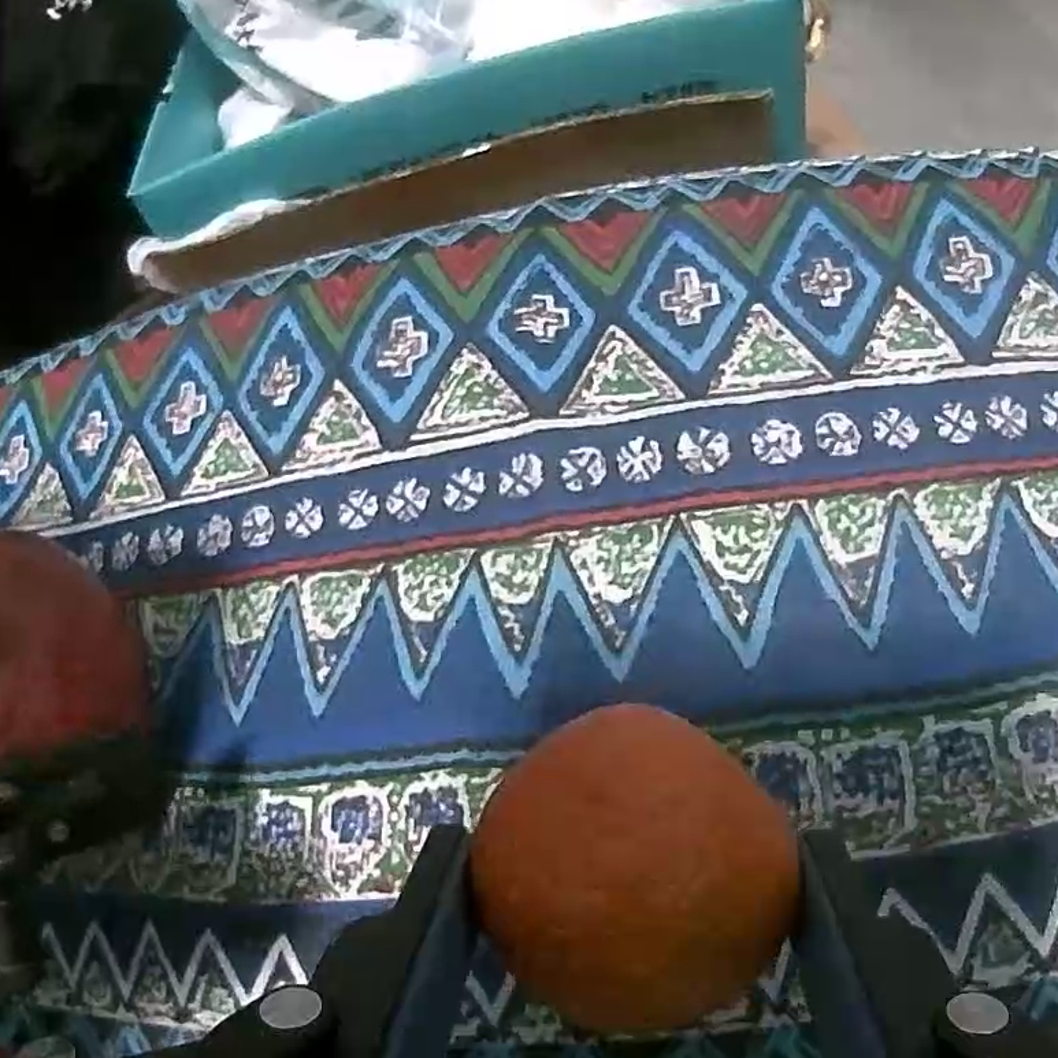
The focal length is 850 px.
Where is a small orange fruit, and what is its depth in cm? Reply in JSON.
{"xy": [633, 869], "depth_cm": 9.5}
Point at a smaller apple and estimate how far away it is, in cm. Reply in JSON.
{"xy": [0, 660], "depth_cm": 13.3}
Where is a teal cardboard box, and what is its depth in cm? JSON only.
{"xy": [731, 48], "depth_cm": 32.6}
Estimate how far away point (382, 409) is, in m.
0.20
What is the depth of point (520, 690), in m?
0.17
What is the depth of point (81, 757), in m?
0.13
